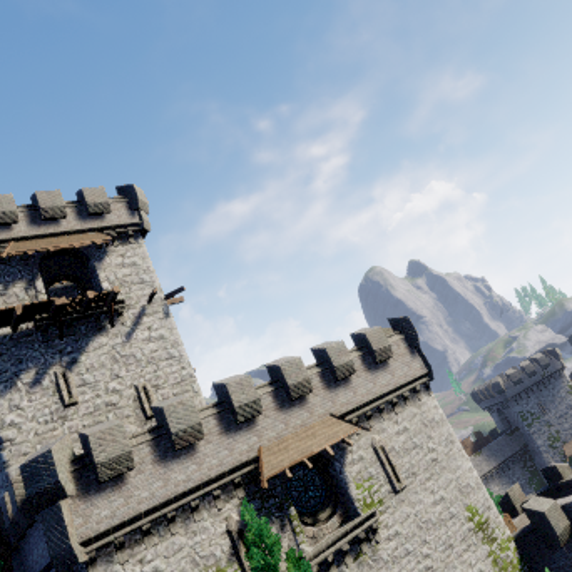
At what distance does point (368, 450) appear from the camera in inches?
1110

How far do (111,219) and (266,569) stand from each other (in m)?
21.9

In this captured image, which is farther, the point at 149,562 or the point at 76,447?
the point at 76,447

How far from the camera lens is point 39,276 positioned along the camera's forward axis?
30.5m

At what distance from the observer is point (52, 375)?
28679 mm

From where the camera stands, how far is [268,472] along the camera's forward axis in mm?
24236

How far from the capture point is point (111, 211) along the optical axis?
33728 millimetres

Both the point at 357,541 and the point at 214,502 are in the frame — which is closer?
the point at 214,502

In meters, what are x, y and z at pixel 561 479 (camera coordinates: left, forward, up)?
(-17.67, 34.92, -12.11)

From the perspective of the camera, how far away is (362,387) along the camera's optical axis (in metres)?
29.4

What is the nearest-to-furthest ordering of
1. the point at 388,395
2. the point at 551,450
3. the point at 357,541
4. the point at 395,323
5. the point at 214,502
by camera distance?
1. the point at 214,502
2. the point at 357,541
3. the point at 388,395
4. the point at 395,323
5. the point at 551,450

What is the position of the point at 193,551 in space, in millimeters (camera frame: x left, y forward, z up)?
(3441, 22648, -9965)

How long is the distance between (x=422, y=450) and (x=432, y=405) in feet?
9.40

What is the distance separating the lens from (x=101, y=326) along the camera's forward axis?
101 feet

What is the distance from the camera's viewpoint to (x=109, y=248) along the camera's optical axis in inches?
1313

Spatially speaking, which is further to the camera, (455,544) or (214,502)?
(455,544)

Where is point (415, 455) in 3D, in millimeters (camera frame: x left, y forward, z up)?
(-6942, 29295, -8736)

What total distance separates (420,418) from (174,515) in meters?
14.3

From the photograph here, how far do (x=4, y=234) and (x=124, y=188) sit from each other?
7.67 m

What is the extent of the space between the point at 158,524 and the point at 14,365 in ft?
37.3

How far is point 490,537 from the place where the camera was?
28.9 metres

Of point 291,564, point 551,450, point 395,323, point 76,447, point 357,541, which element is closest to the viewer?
point 291,564

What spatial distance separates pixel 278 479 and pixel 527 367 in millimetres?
62312
